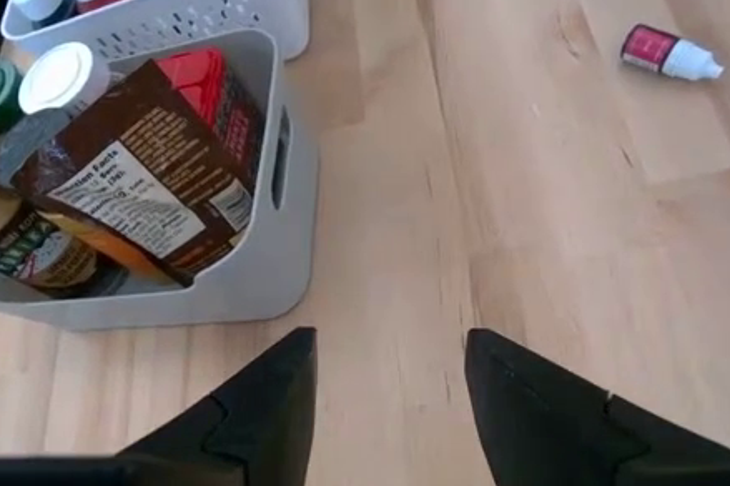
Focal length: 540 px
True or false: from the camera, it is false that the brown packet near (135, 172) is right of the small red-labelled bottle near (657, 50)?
true
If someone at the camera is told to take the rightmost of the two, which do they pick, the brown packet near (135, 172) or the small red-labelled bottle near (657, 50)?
the small red-labelled bottle
